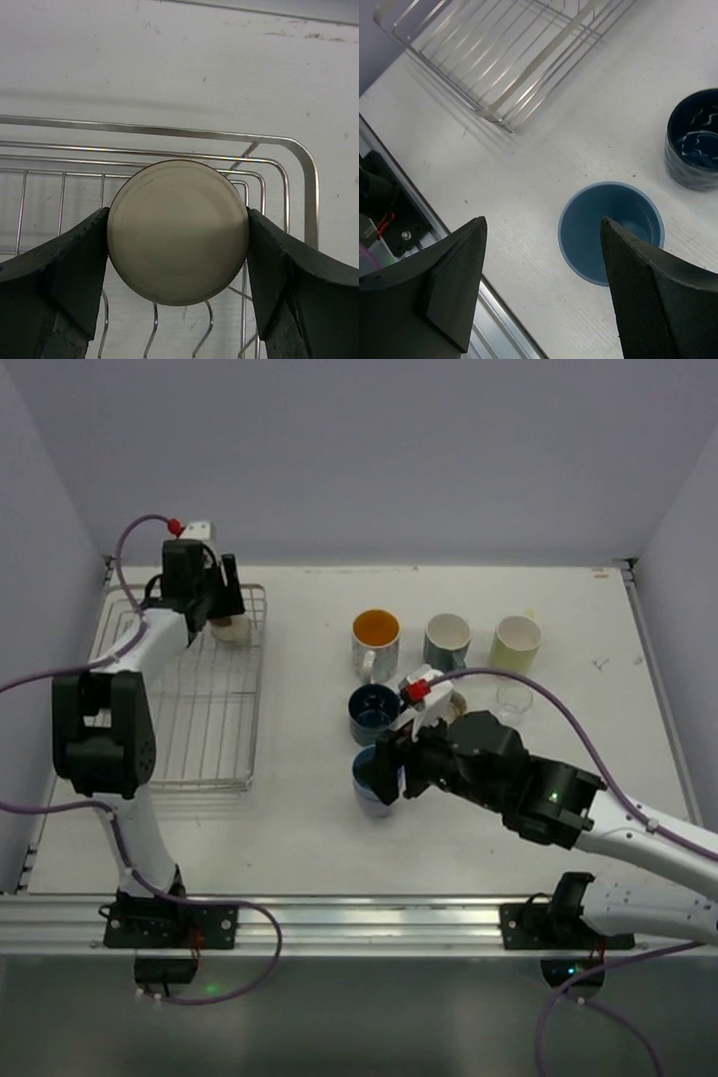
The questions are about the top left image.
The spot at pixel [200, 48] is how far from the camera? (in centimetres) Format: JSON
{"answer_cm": 27.5}
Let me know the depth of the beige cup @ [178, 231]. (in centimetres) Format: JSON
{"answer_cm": 14.0}
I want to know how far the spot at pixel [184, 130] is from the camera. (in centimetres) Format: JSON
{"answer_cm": 15.4}
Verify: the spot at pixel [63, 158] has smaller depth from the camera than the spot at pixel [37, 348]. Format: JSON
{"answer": false}
